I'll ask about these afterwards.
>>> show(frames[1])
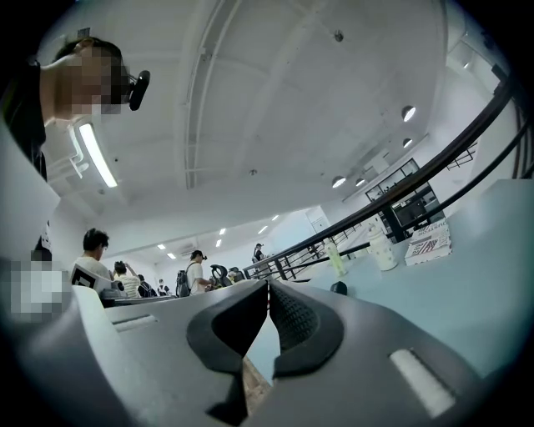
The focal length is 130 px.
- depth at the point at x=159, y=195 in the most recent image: 2.7 metres
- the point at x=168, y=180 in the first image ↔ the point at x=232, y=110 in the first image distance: 2.2 metres
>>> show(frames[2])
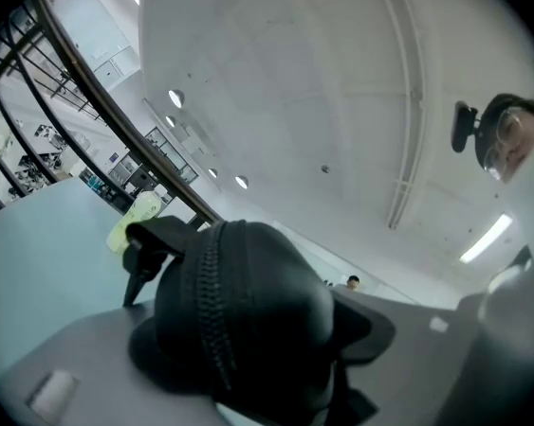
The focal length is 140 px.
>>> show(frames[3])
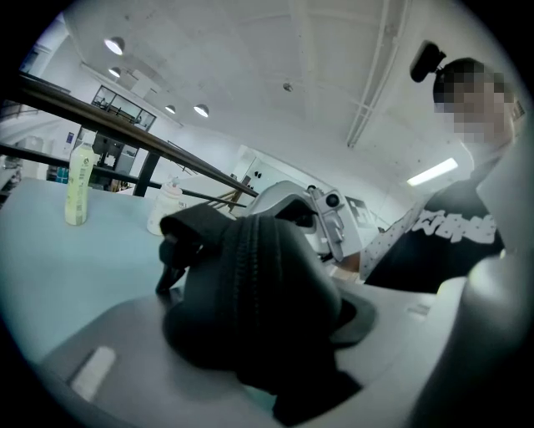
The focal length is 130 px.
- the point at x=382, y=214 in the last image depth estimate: 2.8 metres
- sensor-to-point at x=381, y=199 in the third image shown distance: 2.8 metres
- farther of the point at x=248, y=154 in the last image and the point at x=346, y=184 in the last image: The point at x=248, y=154 in the last image
